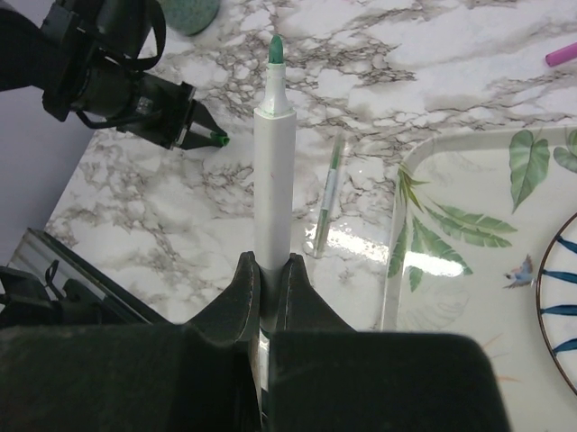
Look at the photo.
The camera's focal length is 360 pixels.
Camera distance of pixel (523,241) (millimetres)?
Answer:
297 mm.
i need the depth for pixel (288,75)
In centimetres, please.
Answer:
48.5 cm.
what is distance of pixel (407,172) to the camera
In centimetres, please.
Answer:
35.7 cm.
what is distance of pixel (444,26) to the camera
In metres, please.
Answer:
0.401 m.
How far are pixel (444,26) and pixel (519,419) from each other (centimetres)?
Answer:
39.7 cm.
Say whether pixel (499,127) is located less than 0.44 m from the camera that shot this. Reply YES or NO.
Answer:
YES.
